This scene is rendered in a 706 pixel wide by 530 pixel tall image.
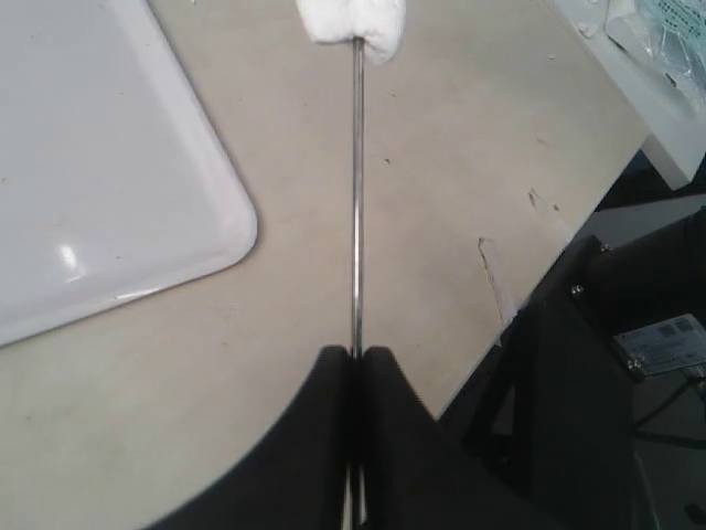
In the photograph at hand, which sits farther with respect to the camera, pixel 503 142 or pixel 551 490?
pixel 503 142

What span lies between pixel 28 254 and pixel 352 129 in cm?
23.1

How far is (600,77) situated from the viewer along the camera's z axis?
0.725m

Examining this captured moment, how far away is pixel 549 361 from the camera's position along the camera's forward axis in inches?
15.22

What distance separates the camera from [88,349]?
0.776ft

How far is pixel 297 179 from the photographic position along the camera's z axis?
0.347m

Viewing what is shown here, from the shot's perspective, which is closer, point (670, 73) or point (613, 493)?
point (613, 493)

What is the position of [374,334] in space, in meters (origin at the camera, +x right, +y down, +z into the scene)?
(0.014, 0.056, 0.327)

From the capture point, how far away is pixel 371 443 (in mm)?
86

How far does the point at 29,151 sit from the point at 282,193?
5.29 inches

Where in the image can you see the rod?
(357, 199)

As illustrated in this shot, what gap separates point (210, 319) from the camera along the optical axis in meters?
0.273

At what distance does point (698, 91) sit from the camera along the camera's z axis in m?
0.826

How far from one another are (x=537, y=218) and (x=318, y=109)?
0.225m

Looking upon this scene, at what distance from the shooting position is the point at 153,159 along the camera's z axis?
0.297 m

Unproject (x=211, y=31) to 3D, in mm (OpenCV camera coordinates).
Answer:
(-93, -139, 365)

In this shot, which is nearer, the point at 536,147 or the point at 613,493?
the point at 613,493

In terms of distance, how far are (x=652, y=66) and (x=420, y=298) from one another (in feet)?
2.146
